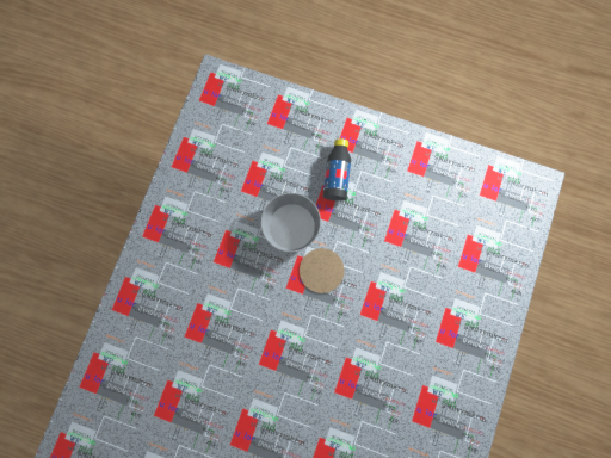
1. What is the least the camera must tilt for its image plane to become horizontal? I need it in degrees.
9
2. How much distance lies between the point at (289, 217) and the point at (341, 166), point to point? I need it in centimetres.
15.4
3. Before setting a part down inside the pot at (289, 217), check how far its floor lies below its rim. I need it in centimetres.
5.8
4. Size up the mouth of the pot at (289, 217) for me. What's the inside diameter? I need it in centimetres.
11.5
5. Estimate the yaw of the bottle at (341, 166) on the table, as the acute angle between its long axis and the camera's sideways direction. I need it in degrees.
83
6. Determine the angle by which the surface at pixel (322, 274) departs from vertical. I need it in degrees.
90
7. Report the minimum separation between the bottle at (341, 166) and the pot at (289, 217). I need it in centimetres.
3.2
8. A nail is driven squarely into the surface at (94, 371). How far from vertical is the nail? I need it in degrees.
0
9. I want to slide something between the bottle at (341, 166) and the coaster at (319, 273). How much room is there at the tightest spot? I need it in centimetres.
10.5
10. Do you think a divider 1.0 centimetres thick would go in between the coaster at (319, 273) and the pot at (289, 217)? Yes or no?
yes
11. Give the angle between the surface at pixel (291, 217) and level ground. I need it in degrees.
0
